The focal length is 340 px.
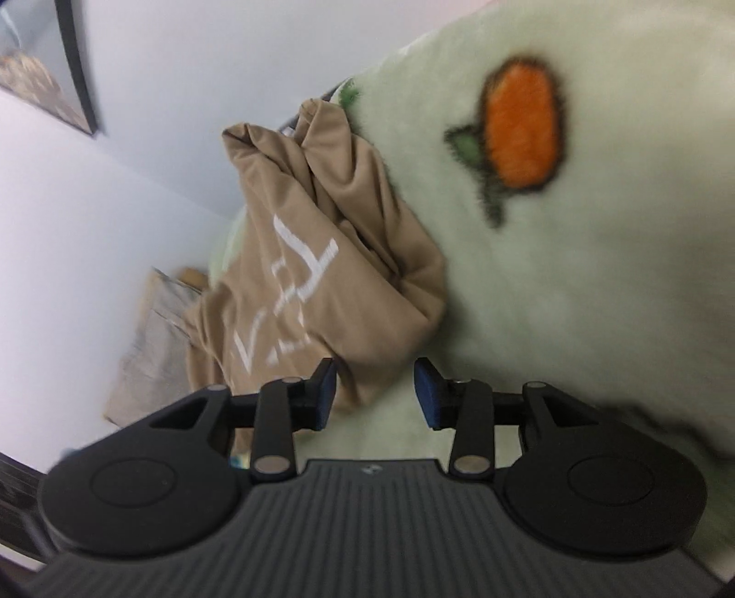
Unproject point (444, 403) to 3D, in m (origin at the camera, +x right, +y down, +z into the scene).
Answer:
(0.020, 0.033, 0.092)

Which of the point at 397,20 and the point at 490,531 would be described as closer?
the point at 490,531

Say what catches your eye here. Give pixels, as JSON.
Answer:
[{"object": "green blanket", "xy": [574, 299]}]

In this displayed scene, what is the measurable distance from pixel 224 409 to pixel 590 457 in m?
0.085

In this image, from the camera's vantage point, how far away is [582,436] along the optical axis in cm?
5.8

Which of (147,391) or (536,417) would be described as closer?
(536,417)

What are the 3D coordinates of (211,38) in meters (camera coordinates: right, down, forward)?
(-0.238, -0.365, 0.361)

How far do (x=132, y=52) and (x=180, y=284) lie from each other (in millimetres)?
952

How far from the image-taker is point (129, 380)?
41.03 inches

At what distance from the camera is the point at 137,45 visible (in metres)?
0.374

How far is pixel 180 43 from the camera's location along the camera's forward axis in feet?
1.224

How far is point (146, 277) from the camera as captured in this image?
1.187m

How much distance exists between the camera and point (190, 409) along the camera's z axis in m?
0.075

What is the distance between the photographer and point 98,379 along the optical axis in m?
1.070

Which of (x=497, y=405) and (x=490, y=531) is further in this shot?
(x=497, y=405)

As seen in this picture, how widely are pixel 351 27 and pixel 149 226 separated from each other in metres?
1.244

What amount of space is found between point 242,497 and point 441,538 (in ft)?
0.111

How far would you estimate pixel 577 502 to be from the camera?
41 millimetres
